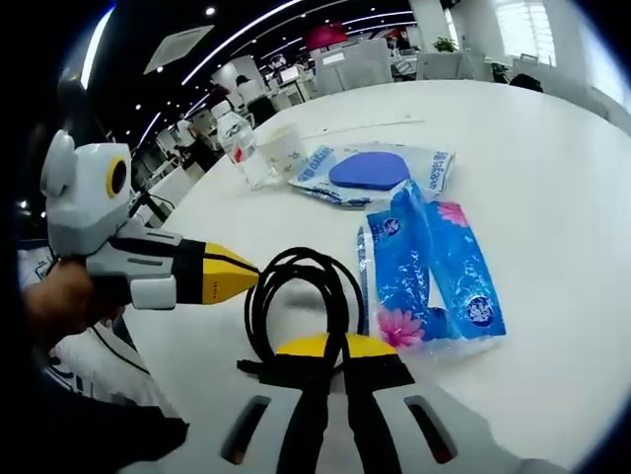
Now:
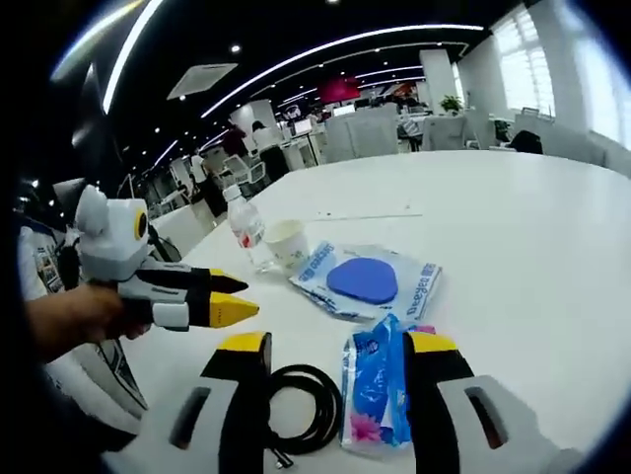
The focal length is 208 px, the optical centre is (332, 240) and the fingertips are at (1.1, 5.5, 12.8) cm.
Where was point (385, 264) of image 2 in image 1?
[392, 154]
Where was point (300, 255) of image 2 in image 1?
[297, 156]
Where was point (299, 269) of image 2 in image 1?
[297, 171]
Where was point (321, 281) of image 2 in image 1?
[323, 178]
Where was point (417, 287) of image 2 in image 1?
[432, 168]
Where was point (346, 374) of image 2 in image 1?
[364, 267]
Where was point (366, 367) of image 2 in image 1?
[387, 253]
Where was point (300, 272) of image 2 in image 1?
[299, 173]
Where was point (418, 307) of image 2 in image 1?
[437, 183]
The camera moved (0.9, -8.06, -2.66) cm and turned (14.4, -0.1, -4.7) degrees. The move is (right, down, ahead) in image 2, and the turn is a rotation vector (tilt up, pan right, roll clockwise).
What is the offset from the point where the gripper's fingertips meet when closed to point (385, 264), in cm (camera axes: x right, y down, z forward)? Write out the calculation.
Match in image 1: (392, 154)
Lens distortion: too large to triangulate
Estimated depth ≈ 31.5 cm
Right of the camera ≈ 8.3 cm
Down from the camera ≈ 3.7 cm
Offset = (right, down, depth) - fingertips = (8.3, 3.7, 31.5) - (1.1, 5.5, 12.8) = (7.2, -1.8, 18.7) cm
Between the fingers? no
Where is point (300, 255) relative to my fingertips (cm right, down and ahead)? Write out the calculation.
Match in image 1: (297, 156)
Lens distortion: too large to triangulate
Estimated depth ≈ 35.2 cm
Right of the camera = (x - centre x) * depth / focal length = (300 - 332) * 35.2 / 208 = -5.4 cm
Down from the camera = (y - centre y) * depth / focal length = (255 - 240) * 35.2 / 208 = 2.5 cm
Offset = (right, down, depth) - fingertips = (-5.4, 2.5, 35.2) - (1.1, 5.5, 12.8) = (-6.5, -3.0, 22.4) cm
Between the fingers? no
